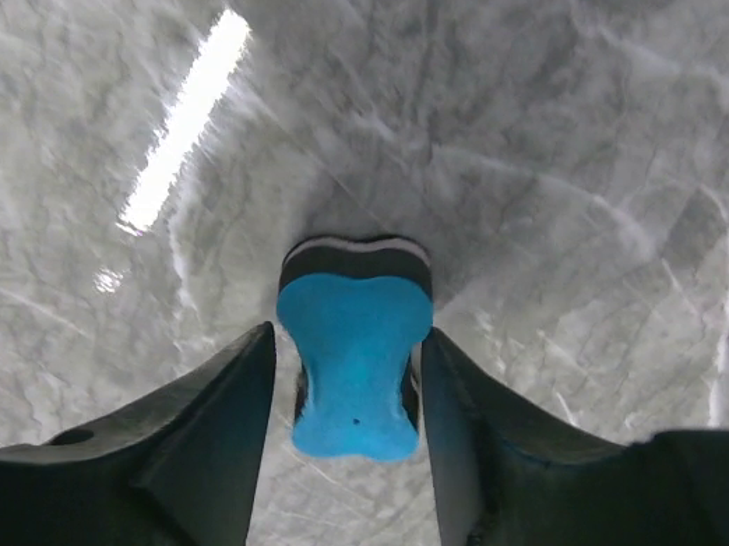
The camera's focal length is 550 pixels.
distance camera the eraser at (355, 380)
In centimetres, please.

14.3 cm.

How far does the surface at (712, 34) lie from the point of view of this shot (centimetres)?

10.9 cm.

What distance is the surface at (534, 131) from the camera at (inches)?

4.8 in.

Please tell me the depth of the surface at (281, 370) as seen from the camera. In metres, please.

0.174 m.

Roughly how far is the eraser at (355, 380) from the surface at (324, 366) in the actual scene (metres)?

0.009 m.

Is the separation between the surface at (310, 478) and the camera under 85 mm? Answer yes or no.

No.

